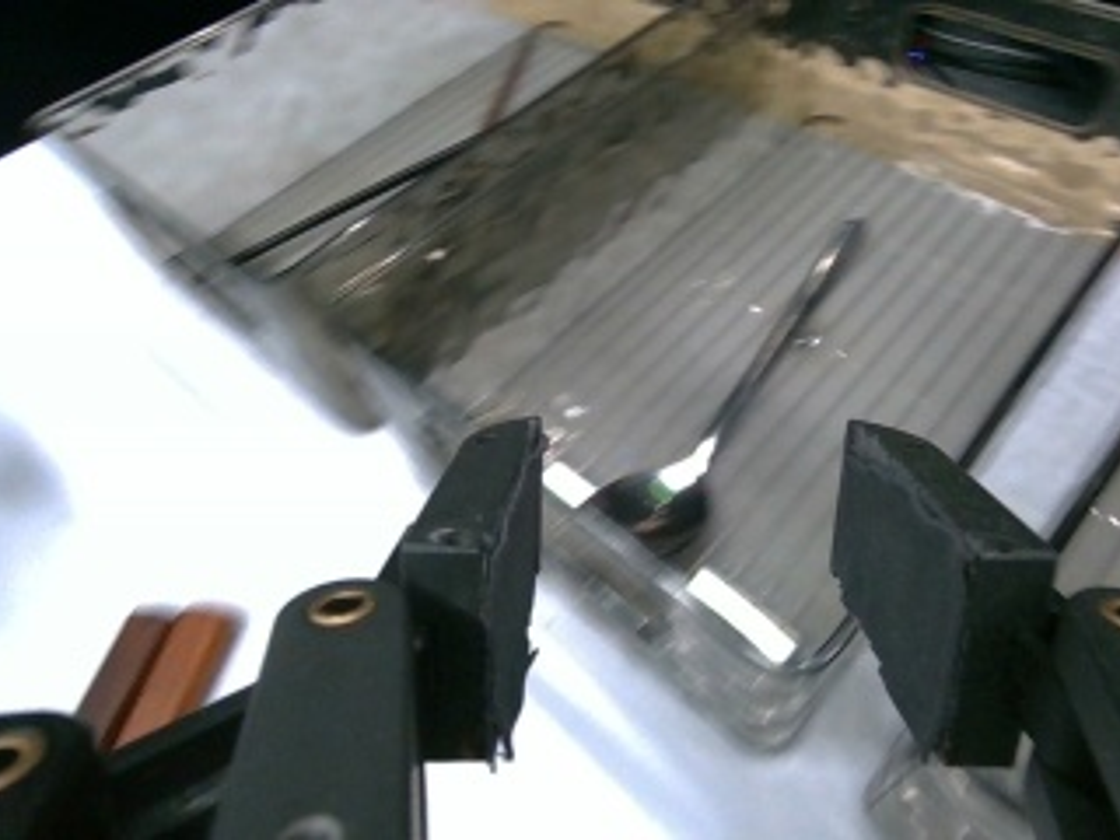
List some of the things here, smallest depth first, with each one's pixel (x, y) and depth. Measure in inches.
brown wooden stick: [117, 680], 8.5 in
brown wooden stick: [190, 656], 8.6 in
metal spoon: [663, 509], 9.1 in

